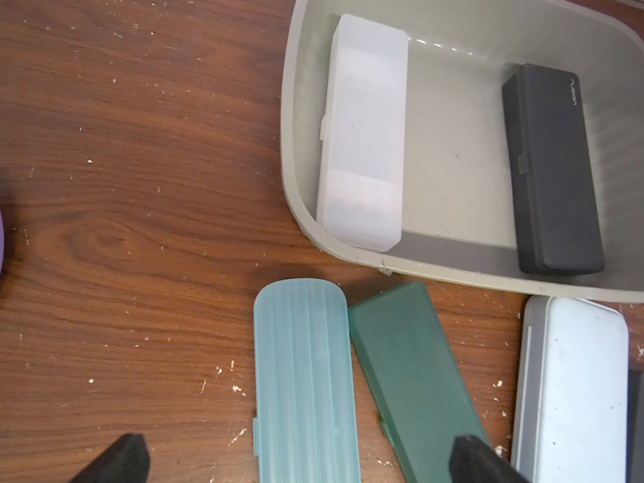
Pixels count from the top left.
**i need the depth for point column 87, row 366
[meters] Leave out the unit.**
0.212

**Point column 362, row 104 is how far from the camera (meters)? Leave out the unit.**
0.284

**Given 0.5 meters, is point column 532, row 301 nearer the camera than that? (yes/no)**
Yes.

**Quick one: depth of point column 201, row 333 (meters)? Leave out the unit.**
0.237

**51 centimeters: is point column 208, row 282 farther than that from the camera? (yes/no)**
No.

